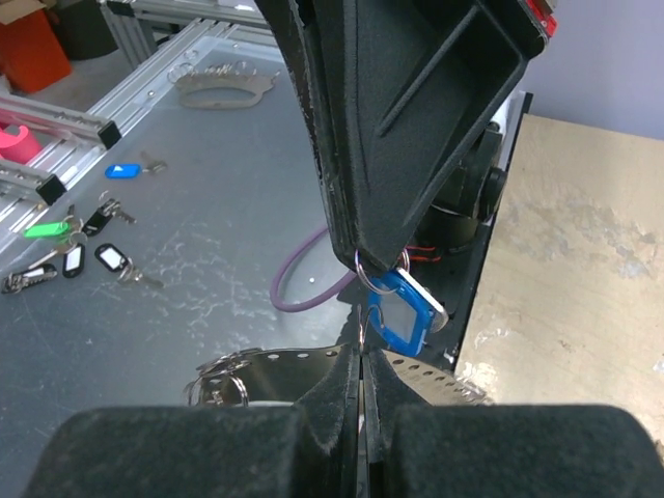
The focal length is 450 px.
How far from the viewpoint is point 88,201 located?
57.4cm

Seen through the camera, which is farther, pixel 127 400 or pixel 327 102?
pixel 127 400

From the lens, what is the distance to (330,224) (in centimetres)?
12.8

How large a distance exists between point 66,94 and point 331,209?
252.6 centimetres

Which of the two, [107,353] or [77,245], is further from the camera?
[77,245]

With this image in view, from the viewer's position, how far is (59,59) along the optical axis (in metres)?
2.258

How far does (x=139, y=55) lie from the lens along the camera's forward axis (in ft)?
3.625

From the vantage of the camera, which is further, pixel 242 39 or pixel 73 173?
pixel 242 39

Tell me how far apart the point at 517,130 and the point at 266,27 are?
18.71 inches

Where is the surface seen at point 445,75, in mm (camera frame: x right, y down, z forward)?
(35, -54, 137)

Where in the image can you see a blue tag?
(403, 310)

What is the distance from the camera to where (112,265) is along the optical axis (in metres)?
0.508

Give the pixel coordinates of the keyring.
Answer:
(377, 286)

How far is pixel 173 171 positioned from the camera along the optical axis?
59.6 centimetres

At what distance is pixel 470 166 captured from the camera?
368 mm

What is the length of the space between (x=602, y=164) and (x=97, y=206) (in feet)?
2.071

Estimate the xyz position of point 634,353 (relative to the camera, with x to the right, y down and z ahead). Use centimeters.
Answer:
(28.4, 9.8, 39.7)

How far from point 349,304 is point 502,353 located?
155mm

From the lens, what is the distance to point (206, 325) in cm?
45.3
